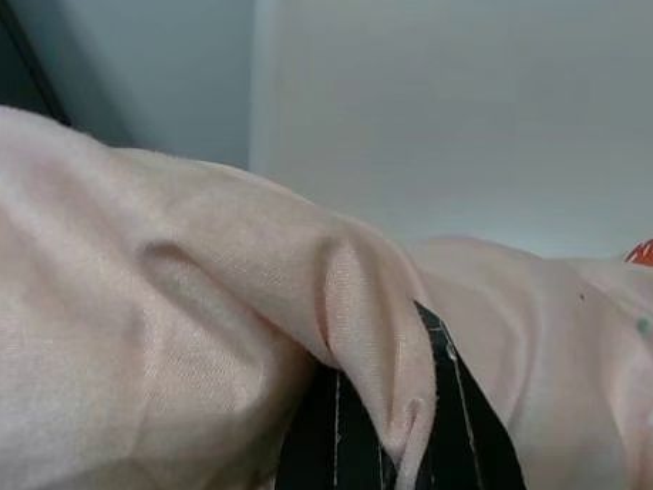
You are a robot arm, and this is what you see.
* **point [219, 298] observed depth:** 79 mm.
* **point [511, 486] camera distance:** 66 mm.
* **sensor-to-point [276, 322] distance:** 77 mm.
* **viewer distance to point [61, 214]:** 86 mm.
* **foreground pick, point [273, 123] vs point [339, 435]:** Point [339, 435].
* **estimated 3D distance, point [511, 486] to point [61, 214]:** 71 mm.
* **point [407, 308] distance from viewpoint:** 79 mm.
